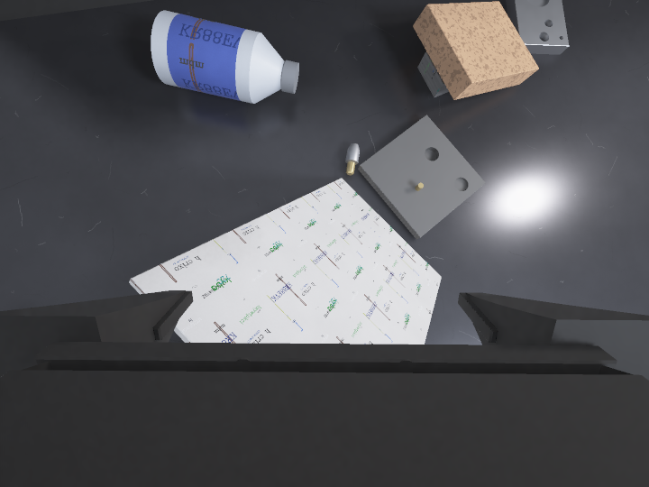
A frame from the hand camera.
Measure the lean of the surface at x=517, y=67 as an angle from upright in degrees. 72
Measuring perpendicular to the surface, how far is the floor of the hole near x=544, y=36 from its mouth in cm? 0.8
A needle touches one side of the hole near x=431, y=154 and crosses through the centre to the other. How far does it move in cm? 1.7
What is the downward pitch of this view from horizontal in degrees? 80
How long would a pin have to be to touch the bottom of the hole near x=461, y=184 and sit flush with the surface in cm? 0.4
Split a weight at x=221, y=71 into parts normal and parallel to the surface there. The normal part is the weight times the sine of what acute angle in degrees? 39
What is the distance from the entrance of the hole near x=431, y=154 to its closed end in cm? 0.7
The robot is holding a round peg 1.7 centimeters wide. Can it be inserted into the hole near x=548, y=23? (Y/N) N
